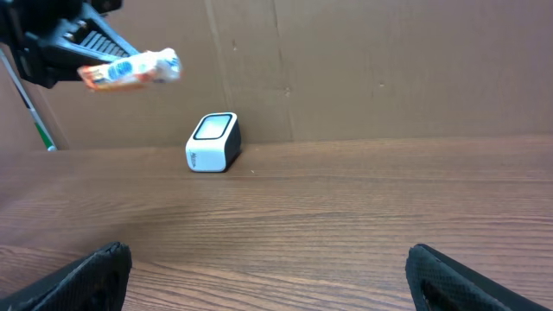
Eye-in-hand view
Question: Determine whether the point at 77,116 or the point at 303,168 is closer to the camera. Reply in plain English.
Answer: In the comparison between the point at 77,116 and the point at 303,168, the closer to the camera is the point at 303,168.

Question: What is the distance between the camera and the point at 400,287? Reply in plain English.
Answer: The image puts the point at 400,287 at a depth of 28.1 centimetres.

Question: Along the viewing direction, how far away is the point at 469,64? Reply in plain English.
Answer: Looking through the camera, the point at 469,64 is about 49.7 centimetres away.

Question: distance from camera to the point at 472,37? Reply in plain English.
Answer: The depth of the point at 472,37 is 47.8 centimetres.

